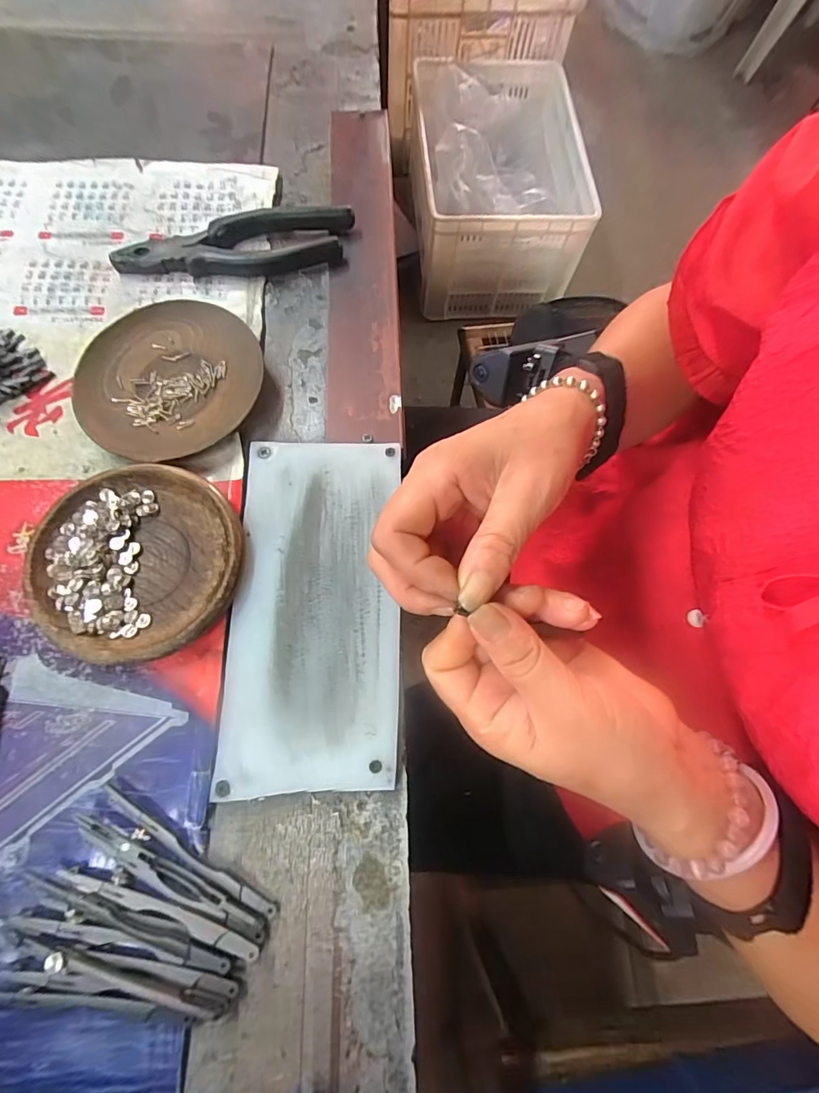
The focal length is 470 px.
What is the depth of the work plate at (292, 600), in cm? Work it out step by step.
Opposite edges: (305, 442), (305, 791)
Physical size across the line of sight ≈ 19.8 cm
Size in the image = 791 - 442 = 349 px
Depth = focal length × physical size / size in the image = 470 × 19.8 / 349 = 26.7 cm
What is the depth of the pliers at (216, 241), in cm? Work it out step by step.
Opposite edges: (108, 256), (351, 232)
Physical size across the line of sight ≈ 17.7 cm
Size in the image = √((351 - 108)² + (256 - 232)²) = 244 px
Depth = focal length × physical size / size in the image = 470 × 17.7 / 244 = 34.1 cm
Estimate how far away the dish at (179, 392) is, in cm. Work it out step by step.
Opposite edges: (71, 381), (262, 381)
Physical size across the line of sight ≈ 12.4 cm
Size in the image = 262 - 71 = 191 px
Depth = focal length × physical size / size in the image = 470 × 12.4 / 191 = 30.5 cm
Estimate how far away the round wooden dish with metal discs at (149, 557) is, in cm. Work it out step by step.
Opposite edges: (24, 561), (244, 561)
Physical size across the line of sight ≈ 12.4 cm
Size in the image = 244 - 24 = 220 px
Depth = focal length × physical size / size in the image = 470 × 12.4 / 220 = 26.5 cm
